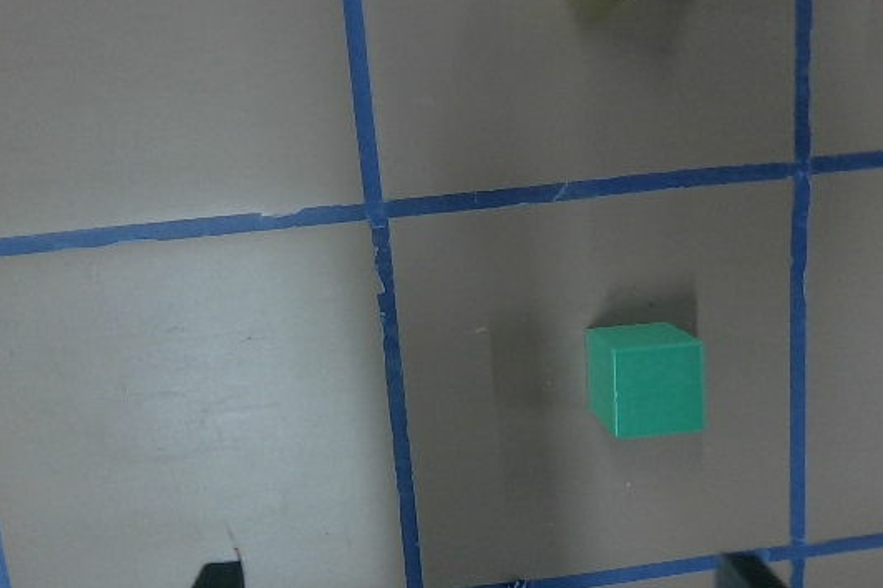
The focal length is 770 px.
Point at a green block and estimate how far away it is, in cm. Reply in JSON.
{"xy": [648, 366], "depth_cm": 39.8}
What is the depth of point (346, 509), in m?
0.455
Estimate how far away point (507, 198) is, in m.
0.426
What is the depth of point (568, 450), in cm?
45.8
